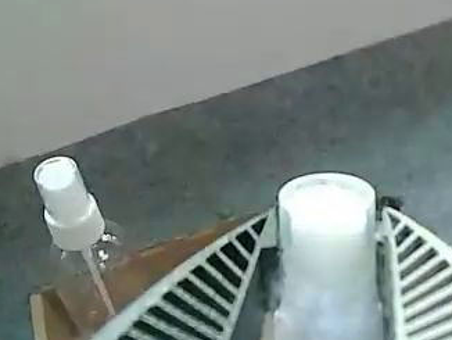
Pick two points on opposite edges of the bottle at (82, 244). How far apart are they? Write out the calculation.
True size ~ 3.1 cm
Opposite edges: (51, 251), (121, 237)
Size in the image = sqrt((121 - 51)**2 + (251 - 237)**2) = 71 px
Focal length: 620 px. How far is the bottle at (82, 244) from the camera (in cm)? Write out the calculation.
Distance = focal length * true size / size in the image = 620 * 3.1 / 71 = 27.1 cm
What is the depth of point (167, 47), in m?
0.471
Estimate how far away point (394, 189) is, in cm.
43.7
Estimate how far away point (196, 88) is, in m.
0.506
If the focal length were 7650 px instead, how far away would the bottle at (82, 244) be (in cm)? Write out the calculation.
Distance = focal length * true size / size in the image = 7650 * 3.1 / 71 = 334.0 cm
